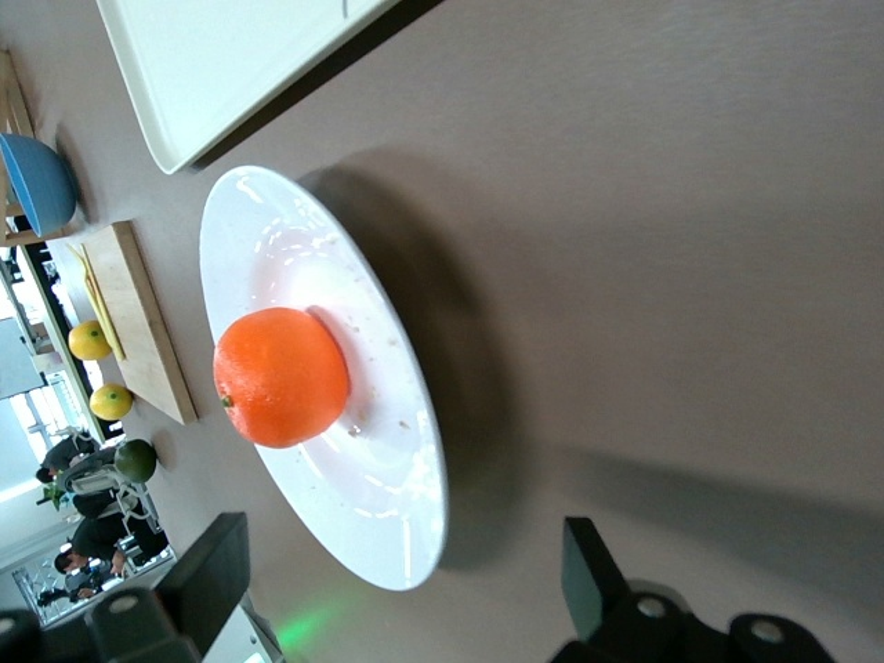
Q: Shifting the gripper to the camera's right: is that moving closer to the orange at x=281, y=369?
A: no
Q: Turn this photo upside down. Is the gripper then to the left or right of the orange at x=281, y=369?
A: left
